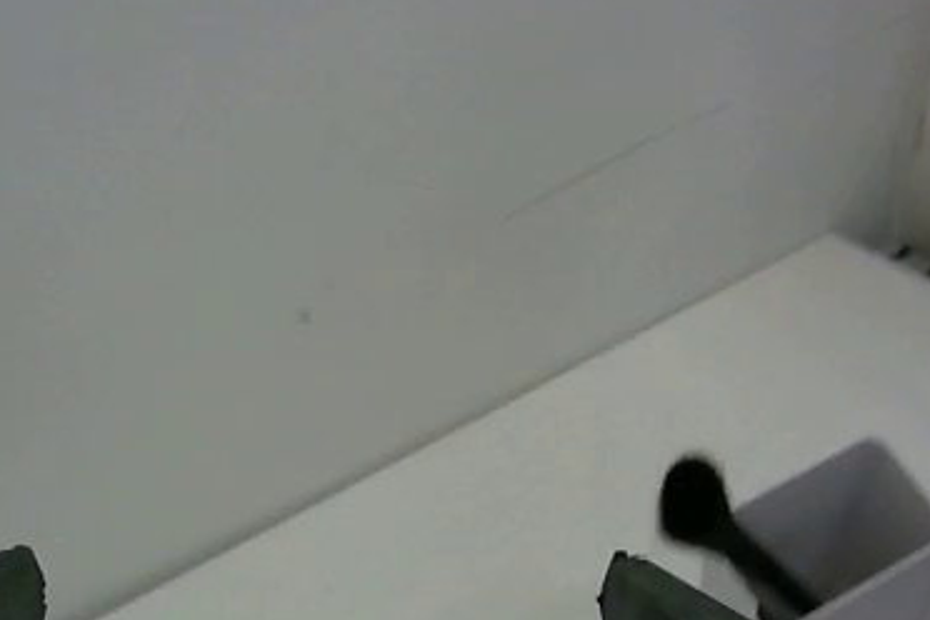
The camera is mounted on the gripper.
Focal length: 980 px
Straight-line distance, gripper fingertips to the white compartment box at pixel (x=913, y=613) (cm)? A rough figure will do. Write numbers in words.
thirty-seven centimetres
